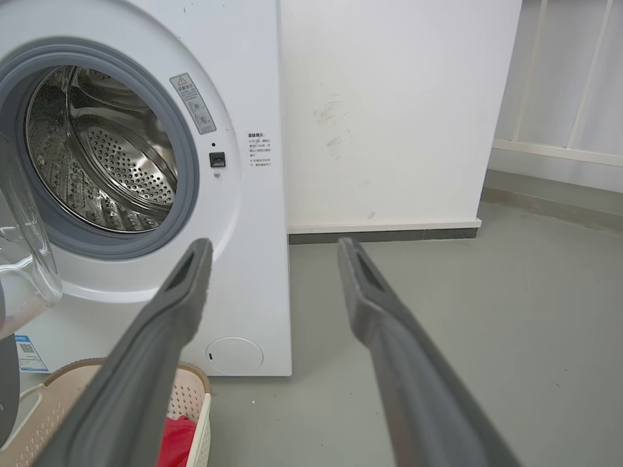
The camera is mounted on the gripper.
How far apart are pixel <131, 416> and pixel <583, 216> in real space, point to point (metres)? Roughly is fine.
1.70 metres.
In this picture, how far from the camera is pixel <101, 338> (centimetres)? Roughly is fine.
58 centimetres.
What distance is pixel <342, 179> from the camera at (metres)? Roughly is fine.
1.10 metres.
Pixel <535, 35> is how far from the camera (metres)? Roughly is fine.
1.37 metres.
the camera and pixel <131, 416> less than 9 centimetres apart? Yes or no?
Yes.
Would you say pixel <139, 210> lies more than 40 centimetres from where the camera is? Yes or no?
Yes.
